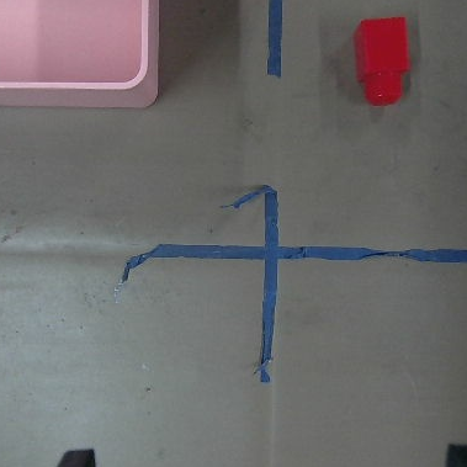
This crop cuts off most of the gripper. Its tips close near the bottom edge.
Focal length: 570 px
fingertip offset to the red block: right 96 mm, up 187 mm, forward 259 mm
